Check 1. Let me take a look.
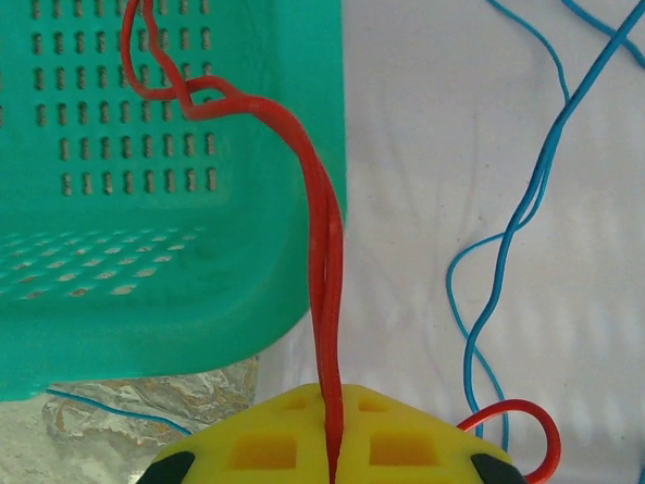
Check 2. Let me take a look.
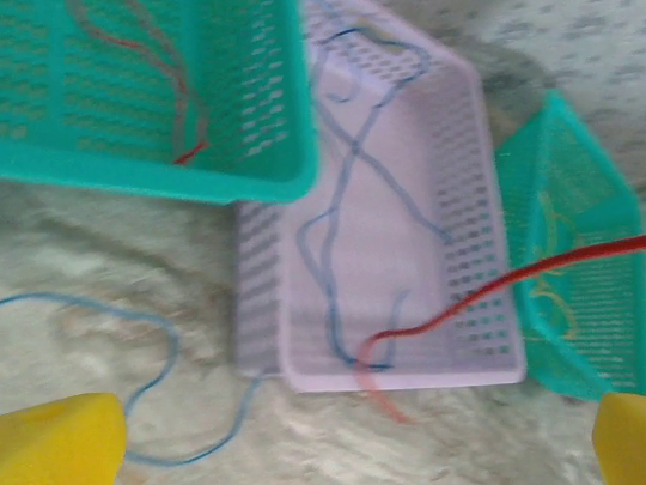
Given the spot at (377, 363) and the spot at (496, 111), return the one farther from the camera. spot at (496, 111)
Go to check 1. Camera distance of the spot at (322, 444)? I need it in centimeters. 6.5
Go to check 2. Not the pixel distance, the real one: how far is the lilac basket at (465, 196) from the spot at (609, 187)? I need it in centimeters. 33.2
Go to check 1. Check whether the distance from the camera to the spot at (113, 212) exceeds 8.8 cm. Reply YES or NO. YES
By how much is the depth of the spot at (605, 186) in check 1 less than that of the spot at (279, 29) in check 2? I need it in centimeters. 13.8
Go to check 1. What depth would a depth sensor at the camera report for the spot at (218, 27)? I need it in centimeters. 18.1
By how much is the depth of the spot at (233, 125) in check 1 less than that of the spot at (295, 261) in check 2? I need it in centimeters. 21.2
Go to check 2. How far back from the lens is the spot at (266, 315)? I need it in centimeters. 29.2
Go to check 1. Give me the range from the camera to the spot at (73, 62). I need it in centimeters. 18.3
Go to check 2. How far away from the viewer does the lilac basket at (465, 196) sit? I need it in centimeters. 46.8
